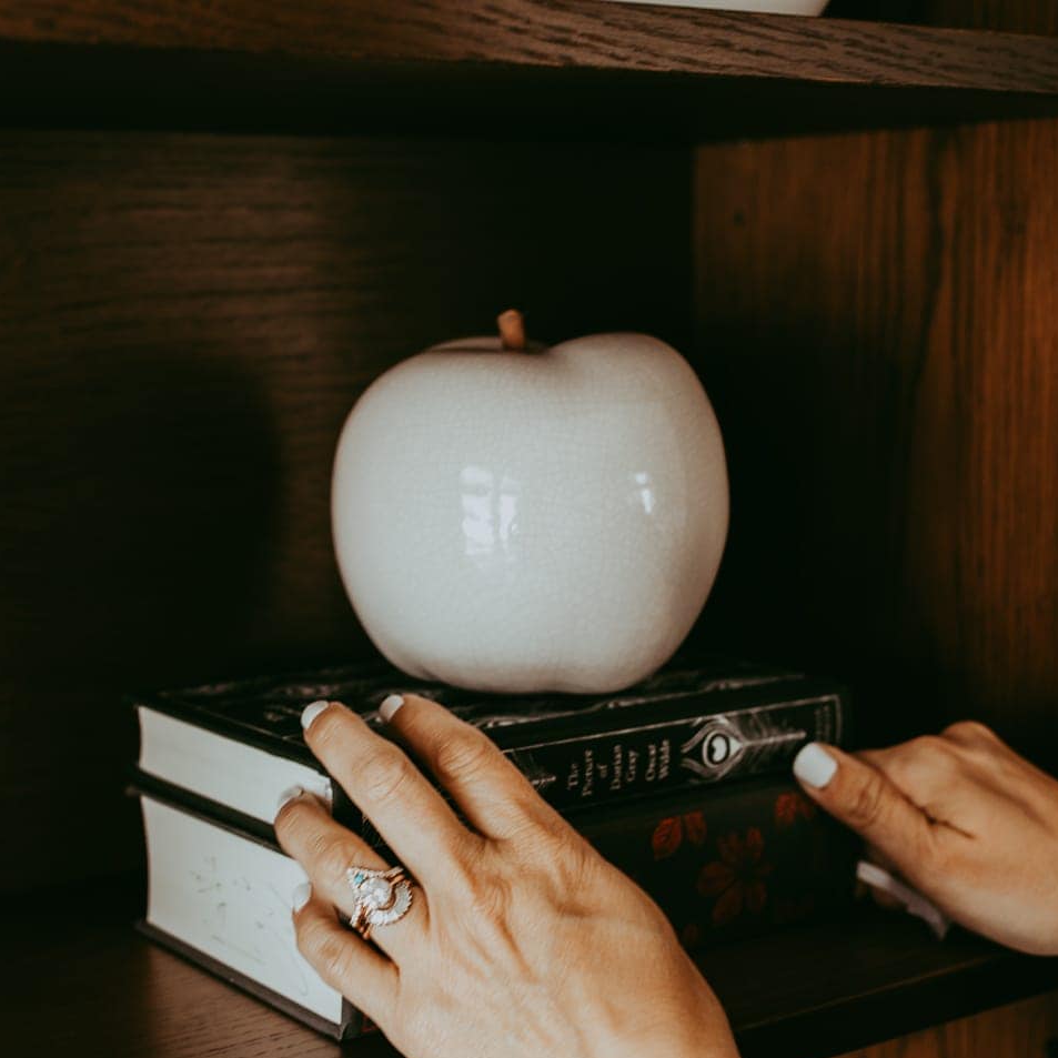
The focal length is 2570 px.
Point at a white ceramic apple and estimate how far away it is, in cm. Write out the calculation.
Position in the image: (530, 512)
Endpoints: (334, 547), (725, 476)
Span in the image = √((725 - 334)² + (547 - 476)²) = 397 px
Real span ≈ 12.7 cm
Depth = focal length · real span / span in the image = 2570 · 12.7 / 397 = 82.2 cm
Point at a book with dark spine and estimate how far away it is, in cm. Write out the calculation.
Position in the image: (530, 729)
Endpoints: (140, 742), (842, 724)
Span in the image = √((842 - 140)² + (742 - 724)²) = 702 px
Real span ≈ 22.6 cm
Depth = focal length · real span / span in the image = 2570 · 22.6 / 702 = 82.7 cm
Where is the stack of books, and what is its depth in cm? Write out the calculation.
Position in the image: (577, 754)
Endpoints: (145, 825), (842, 742)
Span in the image = √((842 - 145)² + (825 - 742)²) = 702 px
Real span ≈ 22.6 cm
Depth = focal length · real span / span in the image = 2570 · 22.6 / 702 = 82.7 cm
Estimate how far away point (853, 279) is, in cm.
97.7
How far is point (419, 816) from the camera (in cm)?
73.3
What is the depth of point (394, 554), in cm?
82.6
